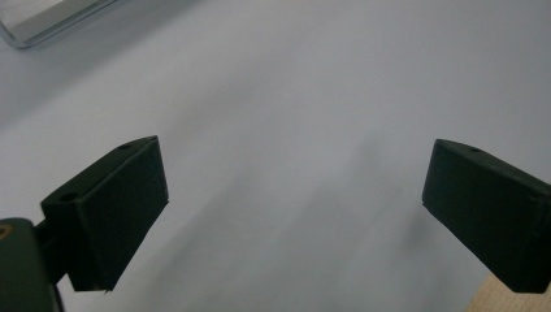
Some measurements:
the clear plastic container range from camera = 0.161 m
